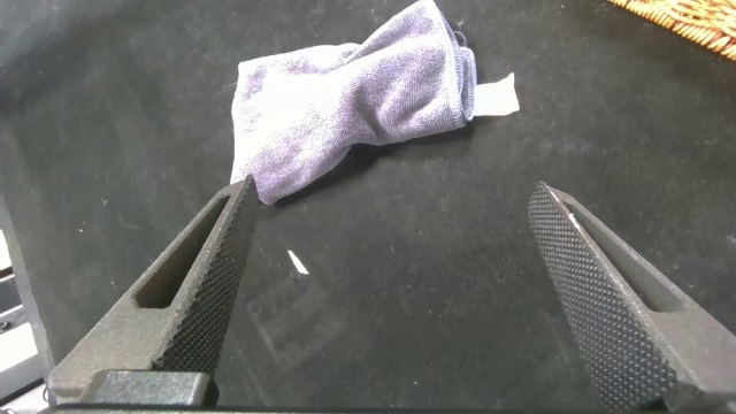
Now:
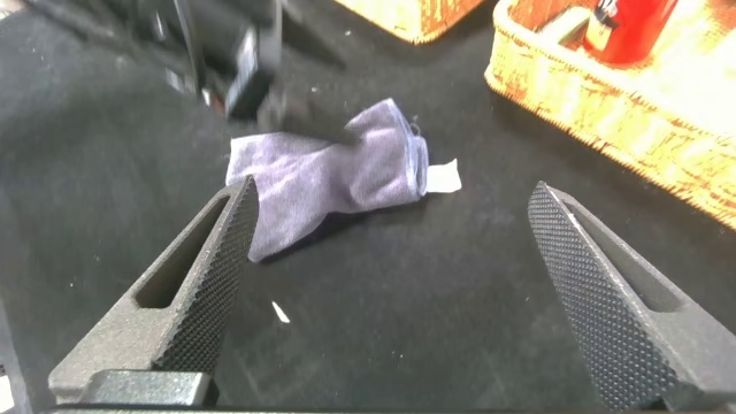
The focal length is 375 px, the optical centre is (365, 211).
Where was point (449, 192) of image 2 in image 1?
[503, 115]
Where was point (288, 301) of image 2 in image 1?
[306, 250]
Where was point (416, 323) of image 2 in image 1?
[459, 277]
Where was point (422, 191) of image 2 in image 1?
[468, 115]
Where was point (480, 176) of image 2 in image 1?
[544, 93]
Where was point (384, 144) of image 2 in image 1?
[420, 55]
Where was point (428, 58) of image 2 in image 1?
out of view
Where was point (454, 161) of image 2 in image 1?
[511, 76]
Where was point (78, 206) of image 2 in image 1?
[83, 145]
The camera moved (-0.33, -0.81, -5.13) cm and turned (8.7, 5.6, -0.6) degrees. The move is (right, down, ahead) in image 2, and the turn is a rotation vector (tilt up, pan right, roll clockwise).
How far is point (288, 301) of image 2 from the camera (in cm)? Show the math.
Match in image 1: (306, 250)
Lens distortion: small
With the camera's turn undone = (306, 250) rotated by (-8.7, -5.6, 0.6) degrees = (265, 310)
Disparity in x = 265 − 288 = -23 px
Pixels from centre = 265 − 365 = -100 px
Depth = (focal length × move right − pixels from centre × move ahead) / disparity = (375 × (-0.33) − (-100) × (-5.13)) / (-23) = (-123.75 − 513) / (-23) = -636.75 / (-23) = 27.7 cm
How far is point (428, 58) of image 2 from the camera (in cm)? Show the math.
Match in image 1: out of view, so can't triangulate
Depth by eye ≈ 38.6 cm
